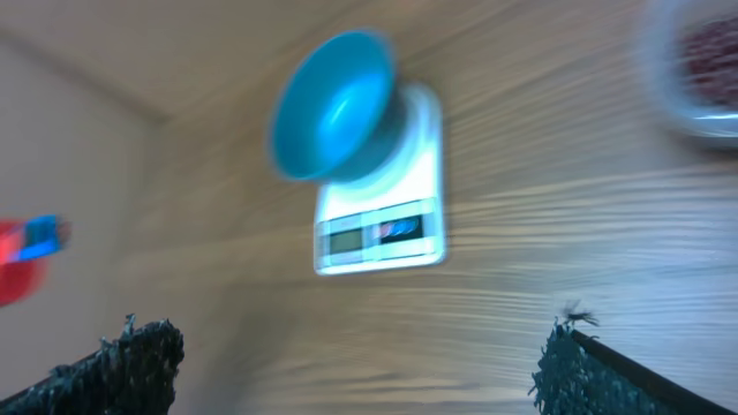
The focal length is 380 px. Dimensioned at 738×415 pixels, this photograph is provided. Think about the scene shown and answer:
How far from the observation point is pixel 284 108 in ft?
1.435

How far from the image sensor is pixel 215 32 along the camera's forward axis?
0.694m

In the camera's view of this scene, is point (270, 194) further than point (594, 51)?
Yes

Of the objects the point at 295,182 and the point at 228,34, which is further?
the point at 228,34

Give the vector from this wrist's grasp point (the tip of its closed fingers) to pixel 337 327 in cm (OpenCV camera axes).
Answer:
(-3.1, 9.9, 31.5)

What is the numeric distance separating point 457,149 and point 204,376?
0.465m

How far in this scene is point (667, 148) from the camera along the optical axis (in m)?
0.274

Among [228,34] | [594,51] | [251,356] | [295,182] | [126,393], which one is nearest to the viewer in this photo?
[126,393]

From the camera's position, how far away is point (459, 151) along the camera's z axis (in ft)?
1.269

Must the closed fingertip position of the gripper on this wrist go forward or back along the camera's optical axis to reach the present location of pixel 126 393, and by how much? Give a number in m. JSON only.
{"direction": "back", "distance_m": 0.019}

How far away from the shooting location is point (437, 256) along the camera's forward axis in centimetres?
34.8

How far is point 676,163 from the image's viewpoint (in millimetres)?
267

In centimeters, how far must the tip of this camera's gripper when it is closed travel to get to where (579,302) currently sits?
24.4

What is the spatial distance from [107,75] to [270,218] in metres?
0.619

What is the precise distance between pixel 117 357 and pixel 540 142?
0.345m

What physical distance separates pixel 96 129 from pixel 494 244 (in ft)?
3.122

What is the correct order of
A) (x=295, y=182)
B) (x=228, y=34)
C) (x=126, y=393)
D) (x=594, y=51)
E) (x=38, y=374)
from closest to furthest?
(x=126, y=393) → (x=594, y=51) → (x=295, y=182) → (x=228, y=34) → (x=38, y=374)

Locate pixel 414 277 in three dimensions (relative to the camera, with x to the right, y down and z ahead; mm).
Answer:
(48, 71, 371)

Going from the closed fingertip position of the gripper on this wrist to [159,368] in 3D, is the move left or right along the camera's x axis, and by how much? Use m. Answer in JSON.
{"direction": "left", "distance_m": 0.047}

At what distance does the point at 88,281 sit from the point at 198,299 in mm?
426

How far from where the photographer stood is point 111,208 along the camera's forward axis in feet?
2.925

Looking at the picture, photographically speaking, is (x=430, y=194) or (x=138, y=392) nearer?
(x=138, y=392)

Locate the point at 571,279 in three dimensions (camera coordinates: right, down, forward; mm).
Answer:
(157, 57, 284)

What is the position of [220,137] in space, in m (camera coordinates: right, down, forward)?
(-0.294, -0.137, 0.756)

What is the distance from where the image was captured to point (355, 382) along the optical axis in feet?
1.223

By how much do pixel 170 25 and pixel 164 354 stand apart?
77.0 cm

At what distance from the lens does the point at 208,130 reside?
80.9cm
